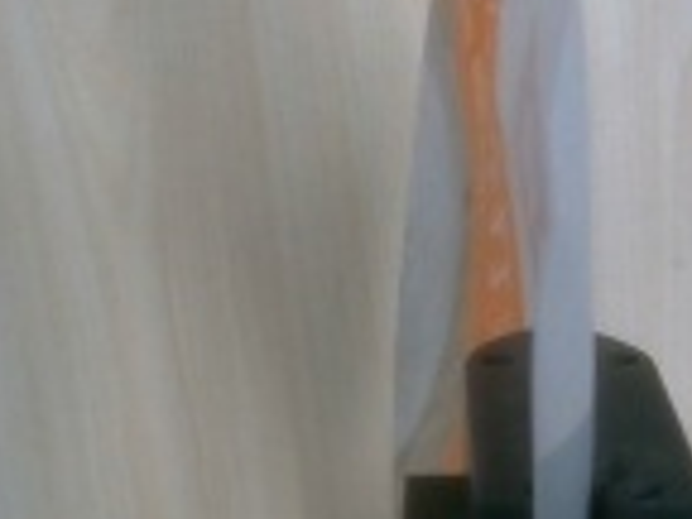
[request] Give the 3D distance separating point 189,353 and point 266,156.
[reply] 2.7 inches
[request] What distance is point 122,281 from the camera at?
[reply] 13.4 inches
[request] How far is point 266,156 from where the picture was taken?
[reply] 13.3 inches
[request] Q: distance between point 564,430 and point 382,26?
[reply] 10.6 inches
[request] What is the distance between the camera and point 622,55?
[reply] 13.2 inches
